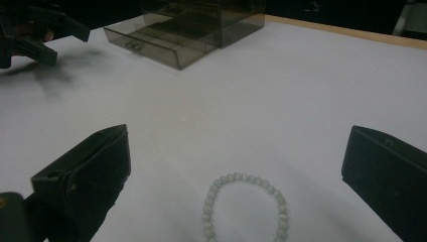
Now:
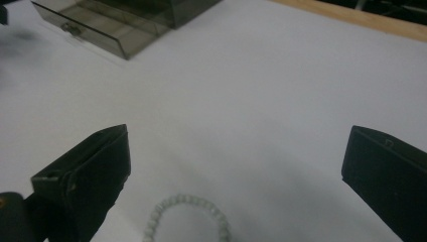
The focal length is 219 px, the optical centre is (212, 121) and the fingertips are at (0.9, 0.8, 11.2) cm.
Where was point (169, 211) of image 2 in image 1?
[226, 188]
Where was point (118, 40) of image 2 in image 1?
[175, 51]
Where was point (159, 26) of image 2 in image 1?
[208, 45]
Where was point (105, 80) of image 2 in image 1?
[161, 84]
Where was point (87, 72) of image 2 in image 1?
[145, 78]
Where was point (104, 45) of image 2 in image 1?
[159, 59]
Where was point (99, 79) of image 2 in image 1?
[156, 83]
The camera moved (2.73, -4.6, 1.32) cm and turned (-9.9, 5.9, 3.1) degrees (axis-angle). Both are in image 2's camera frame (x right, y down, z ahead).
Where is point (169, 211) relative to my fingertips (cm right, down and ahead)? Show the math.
Same point in image 1: (226, 188)
Lens distortion: small
Without the rotation = (226, 188) rotated by (9.9, -5.9, -3.1) degrees = (206, 148)
Parallax in y = 148 - 211 = -63 px
Pixels from centre = 148 - 121 = 27 px
Depth = (focal length * move down - pixels from centre * move ahead) / parallax = (219 * (-4.6) - 27 * 1.32) / (-63) = (-1007.4 - 35.64) / (-63) = -1043.04 / (-63) = 16.6 cm
Right of the camera = (x - centre x) * depth / focal length = (169 - 212) * 16.6 / 219 = -3.3 cm
Down from the camera = (y - centre y) * depth / focal length = (211 - 121) * 16.6 / 219 = 6.8 cm
From the fingertips = (right, down, depth) - fingertips = (-3.3, 6.8, 16.6) - (0.9, 0.8, 11.2) = (-4.2, 6.0, 5.4) cm
If I closed now, would that point be between the fingertips? no
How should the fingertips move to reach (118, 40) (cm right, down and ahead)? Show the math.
Same point in image 1: (175, 51)
Lens distortion: small
Without the rotation = (175, 51) rotated by (9.9, -5.9, -3.1) degrees = (142, 7)
Parallax in y = 7 - 40 = -33 px
Pixels from centre = 7 - 121 = -114 px
Depth = (focal length * move down - pixels from centre * move ahead) / parallax = (219 * (-4.6) - (-114) * 1.32) / (-33) = (-1007.4 - (-150.48)) / (-33) = -856.92 / (-33) = 26.0 cm
Right of the camera = (x - centre x) * depth / focal length = (118 - 212) * 26.0 / 219 = -11.2 cm
Down from the camera = (y - centre y) * depth / focal length = (40 - 121) * 26.0 / 219 = -9.6 cm
From the fingertips = (right, down, depth) - fingertips = (-11.2, -9.6, 26.0) - (0.9, 0.8, 11.2) = (-12.1, -10.4, 14.8) cm
If I closed now, would that point be between the fingertips? no
